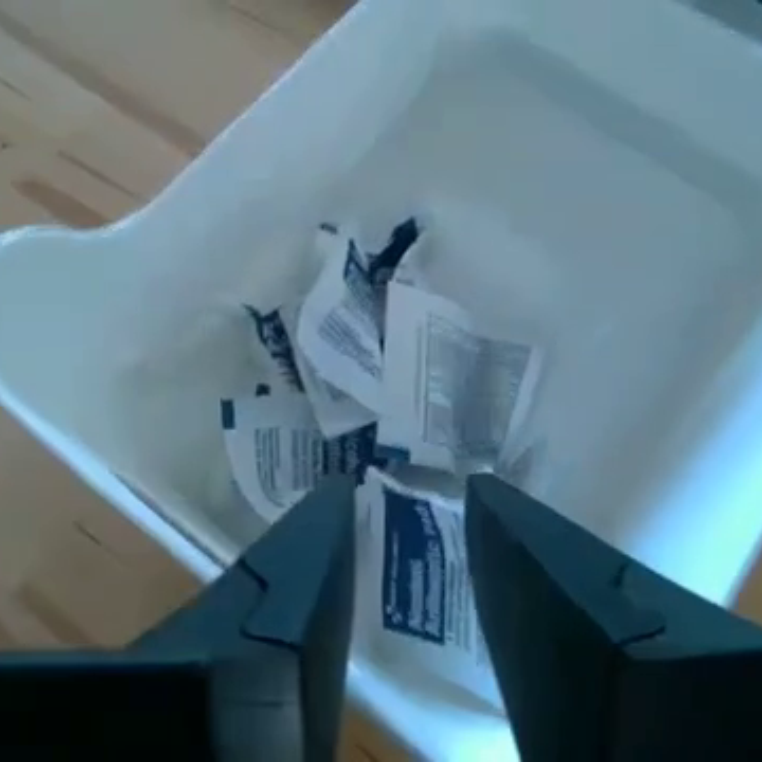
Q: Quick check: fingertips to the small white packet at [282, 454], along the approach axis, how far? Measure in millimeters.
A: 68 millimeters
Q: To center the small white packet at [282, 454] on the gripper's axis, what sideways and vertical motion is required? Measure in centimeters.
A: left: 3.0 centimeters and down: 2.6 centimeters
